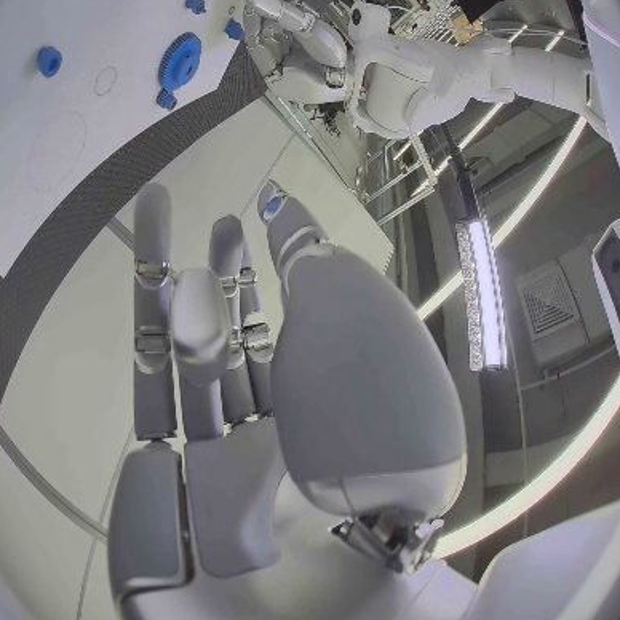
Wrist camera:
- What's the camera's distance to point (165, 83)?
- I'd say 153 mm.
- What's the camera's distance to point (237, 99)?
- I'd say 453 mm.
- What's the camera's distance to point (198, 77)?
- I'd say 220 mm.
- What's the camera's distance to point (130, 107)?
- I'd say 140 mm.
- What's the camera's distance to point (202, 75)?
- I'd say 225 mm.
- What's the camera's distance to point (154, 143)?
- I'd say 250 mm.
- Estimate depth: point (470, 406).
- About 1793 mm.
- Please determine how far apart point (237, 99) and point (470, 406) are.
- Straight line: 2580 mm.
